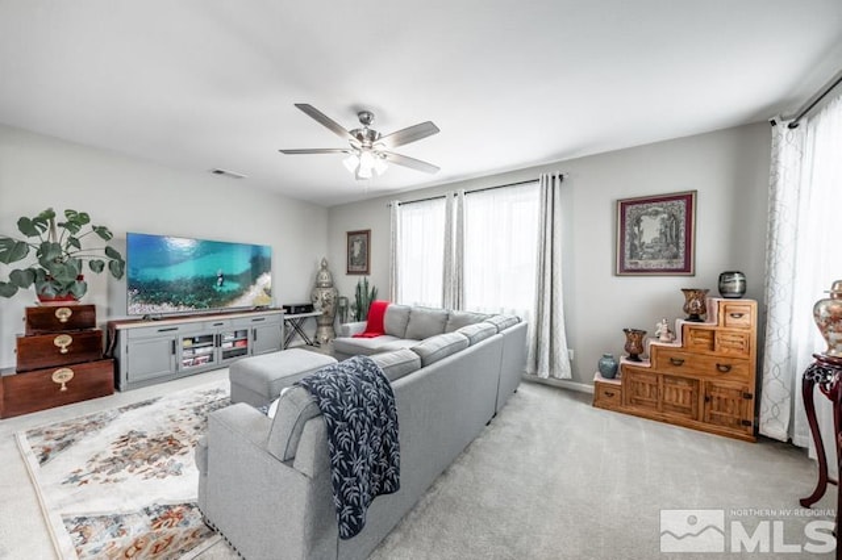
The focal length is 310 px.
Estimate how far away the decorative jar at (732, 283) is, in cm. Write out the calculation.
Edge pixels: (717, 284), (746, 284)
True size: about 23.7 cm
Size in the image = 746 - 717 = 29 px
Depth = focal length * true size / size in the image = 310 * 23.7 / 29 = 253.3 cm
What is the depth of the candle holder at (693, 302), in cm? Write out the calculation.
Edge pixels: (695, 288), (695, 321)
True size: about 28.6 cm
Size in the image = 321 - 288 = 33 px
Depth = focal length * true size / size in the image = 310 * 28.6 / 33 = 268.7 cm
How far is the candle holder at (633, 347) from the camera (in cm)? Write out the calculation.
Edge pixels: (635, 328), (635, 361)
True size: about 30.7 cm
Size in the image = 361 - 328 = 33 px
Depth = focal length * true size / size in the image = 310 * 30.7 / 33 = 288.4 cm
